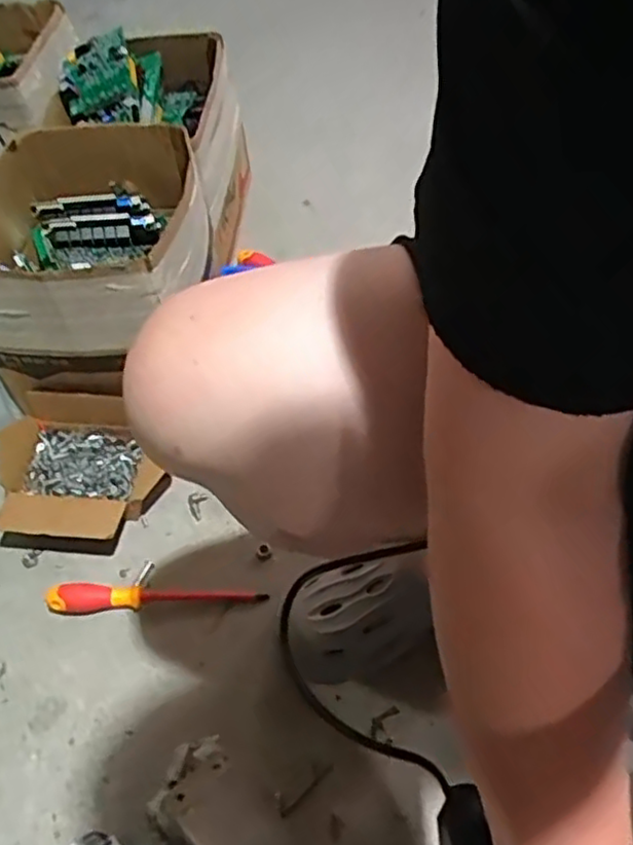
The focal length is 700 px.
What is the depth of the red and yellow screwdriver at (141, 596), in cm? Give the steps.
Edge pixels: (45, 597), (268, 597)
Physical span across the line of sight ≈ 25.9 cm
Span in the image = 268 - 45 = 223 px
Distance = focal length · physical span / span in the image = 700 · 25.9 / 223 = 81.3 cm
